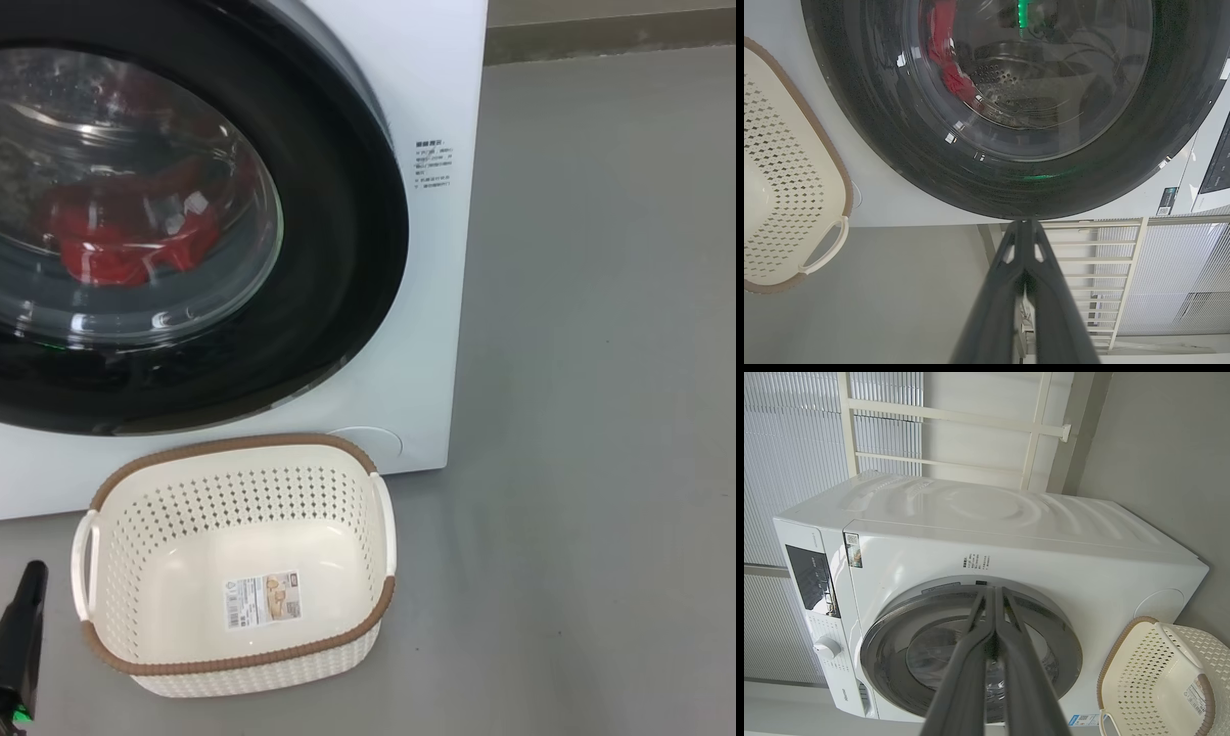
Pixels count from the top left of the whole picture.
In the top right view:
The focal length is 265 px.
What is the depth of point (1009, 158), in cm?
42.9
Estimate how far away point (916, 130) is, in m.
0.385
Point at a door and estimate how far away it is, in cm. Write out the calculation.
Position in the image: (882, 131)
Edges: (840, 106), (1212, 106)
Apparent span = 1212 - 840 = 372 px
Real span ~ 48.5 cm
Distance = focal length * real span / apparent span = 265 * 48.5 / 372 = 34.5 cm
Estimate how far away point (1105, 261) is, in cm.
190.2
